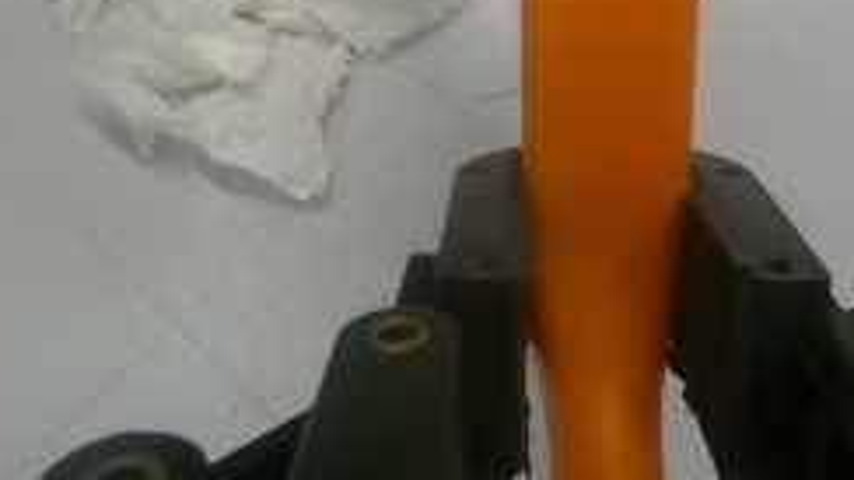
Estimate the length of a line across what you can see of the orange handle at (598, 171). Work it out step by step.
Real size ≈ 2.0 cm
Edges: (526, 171), (687, 171)
Size in the image = 687 − 526 = 161 px
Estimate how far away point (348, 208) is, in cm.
20.3
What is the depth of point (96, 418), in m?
0.178
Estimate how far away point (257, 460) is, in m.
0.066
